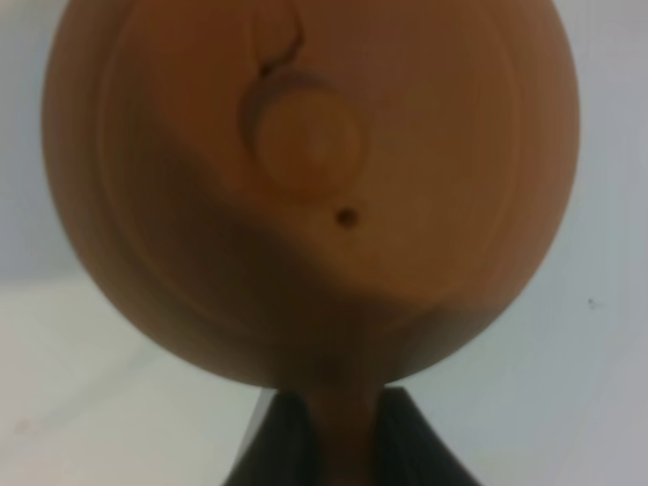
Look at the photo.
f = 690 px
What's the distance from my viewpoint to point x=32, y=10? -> 16.1 centimetres
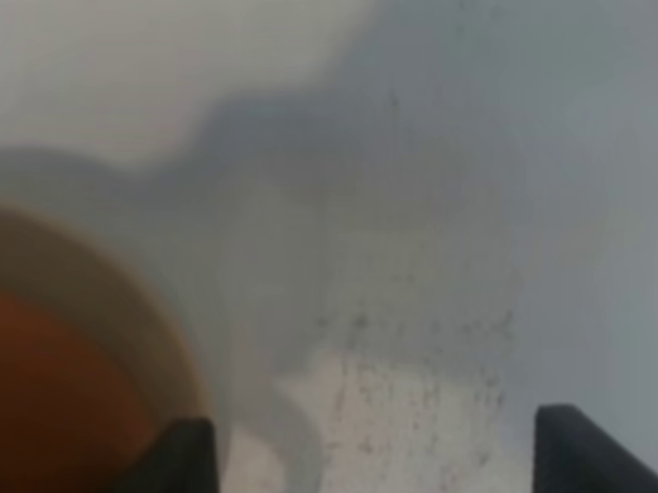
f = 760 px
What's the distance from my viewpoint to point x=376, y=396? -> 17.5 centimetres
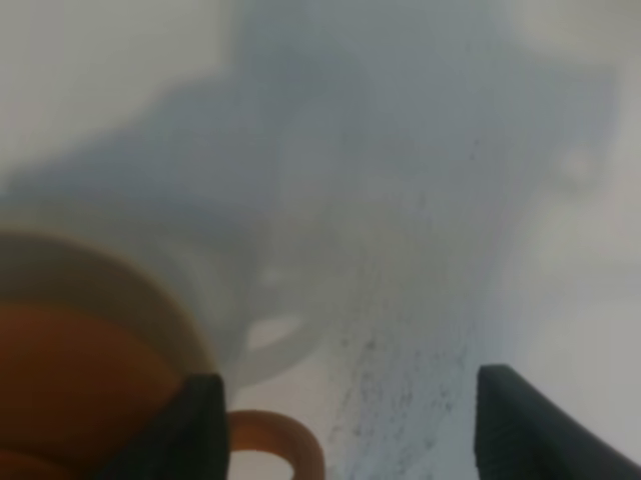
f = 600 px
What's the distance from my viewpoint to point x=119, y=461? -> 9.3 centimetres
